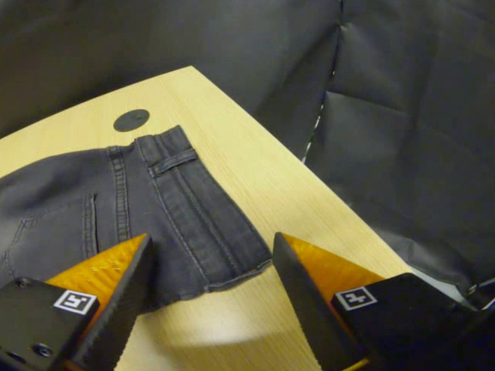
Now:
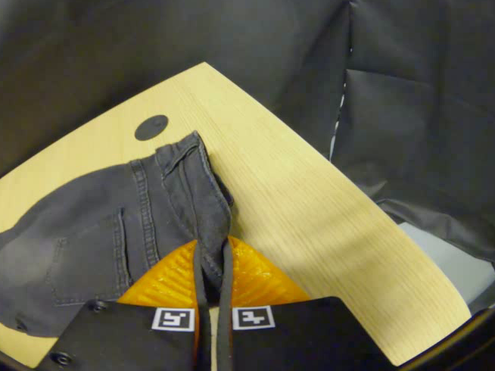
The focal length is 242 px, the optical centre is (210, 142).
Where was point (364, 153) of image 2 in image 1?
[333, 174]
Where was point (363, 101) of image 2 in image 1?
[338, 123]
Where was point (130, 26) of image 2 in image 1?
[126, 21]
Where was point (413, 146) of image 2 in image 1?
[383, 170]
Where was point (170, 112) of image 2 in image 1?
[152, 108]
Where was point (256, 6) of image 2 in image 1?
[250, 19]
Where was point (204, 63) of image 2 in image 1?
[191, 66]
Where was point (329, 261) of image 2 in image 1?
hidden
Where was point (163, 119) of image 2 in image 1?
[145, 113]
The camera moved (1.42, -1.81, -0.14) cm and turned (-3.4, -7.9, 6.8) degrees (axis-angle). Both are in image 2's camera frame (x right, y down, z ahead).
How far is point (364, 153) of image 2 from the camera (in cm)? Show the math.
Match in image 1: (333, 174)
Lens distortion: too large to triangulate
Depth ≈ 69.5 cm
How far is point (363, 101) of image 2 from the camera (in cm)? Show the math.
Match in image 1: (338, 123)
Lens distortion: too large to triangulate
Depth ≈ 58.5 cm
